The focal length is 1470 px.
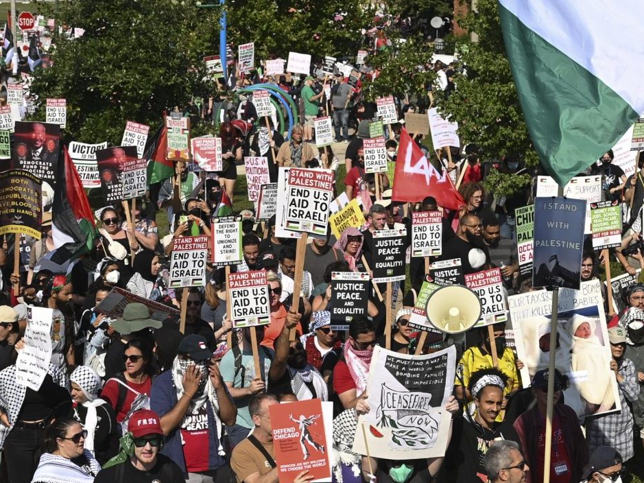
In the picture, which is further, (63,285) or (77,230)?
(77,230)

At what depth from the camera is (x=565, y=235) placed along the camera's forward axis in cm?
1295

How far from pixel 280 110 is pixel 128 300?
68.4 ft

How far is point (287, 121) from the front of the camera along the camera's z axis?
3396cm

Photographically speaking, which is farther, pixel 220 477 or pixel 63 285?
pixel 63 285

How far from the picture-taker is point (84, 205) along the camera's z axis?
1696 centimetres

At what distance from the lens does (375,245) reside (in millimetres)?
13726

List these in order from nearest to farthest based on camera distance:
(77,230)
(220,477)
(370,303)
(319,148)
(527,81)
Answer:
(527,81) → (220,477) → (370,303) → (77,230) → (319,148)

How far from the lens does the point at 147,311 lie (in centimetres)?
1298

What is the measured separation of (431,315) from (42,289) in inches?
174

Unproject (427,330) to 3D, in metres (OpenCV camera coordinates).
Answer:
(0.87, 0.73, 12.09)

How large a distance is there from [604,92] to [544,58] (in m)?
0.44

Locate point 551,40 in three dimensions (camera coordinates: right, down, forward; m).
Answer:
(1.39, -1.23, 8.85)

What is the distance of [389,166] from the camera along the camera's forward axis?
20302 millimetres

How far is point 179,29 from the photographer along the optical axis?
1087 inches

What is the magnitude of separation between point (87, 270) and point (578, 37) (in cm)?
770

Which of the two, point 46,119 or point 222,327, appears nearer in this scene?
point 222,327

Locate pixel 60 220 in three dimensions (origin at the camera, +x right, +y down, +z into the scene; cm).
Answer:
(-295, -24, 1704)

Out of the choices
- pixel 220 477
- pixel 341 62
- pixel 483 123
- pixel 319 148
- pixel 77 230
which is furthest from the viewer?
pixel 341 62

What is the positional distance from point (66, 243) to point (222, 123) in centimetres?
1331

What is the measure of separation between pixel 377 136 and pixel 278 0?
25.2m

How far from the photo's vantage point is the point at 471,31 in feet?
80.6

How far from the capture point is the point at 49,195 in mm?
22490
